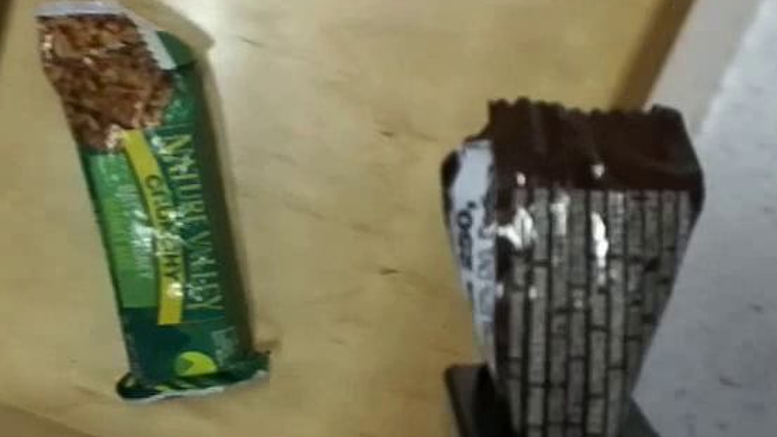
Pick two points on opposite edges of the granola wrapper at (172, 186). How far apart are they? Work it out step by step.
True size ≈ 4.3 cm
Edges: (91, 206), (223, 175)
Size in pixels = √((223 - 91)² + (206 - 175)²) = 136 px
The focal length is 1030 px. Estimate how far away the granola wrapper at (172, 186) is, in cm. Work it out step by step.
Depth = focal length · true size / size in pixels = 1030 · 4.3 / 136 = 32.6 cm
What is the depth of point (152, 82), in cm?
32.0
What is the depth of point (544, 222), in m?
0.131
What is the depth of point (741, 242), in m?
0.193
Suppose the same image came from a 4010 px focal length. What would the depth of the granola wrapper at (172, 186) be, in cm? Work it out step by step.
Depth = focal length · true size / size in pixels = 4010 · 4.3 / 136 = 126.8 cm
